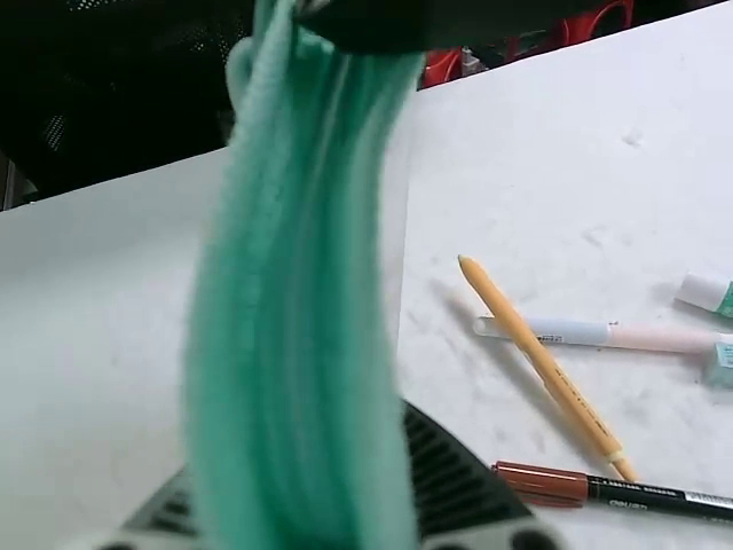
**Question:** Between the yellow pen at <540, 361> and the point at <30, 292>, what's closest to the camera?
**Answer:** yellow pen at <540, 361>

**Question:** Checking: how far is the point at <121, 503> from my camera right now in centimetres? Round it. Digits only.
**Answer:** 24

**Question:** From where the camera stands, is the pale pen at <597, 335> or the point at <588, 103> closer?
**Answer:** pale pen at <597, 335>

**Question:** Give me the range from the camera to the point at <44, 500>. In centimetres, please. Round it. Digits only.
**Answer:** 25

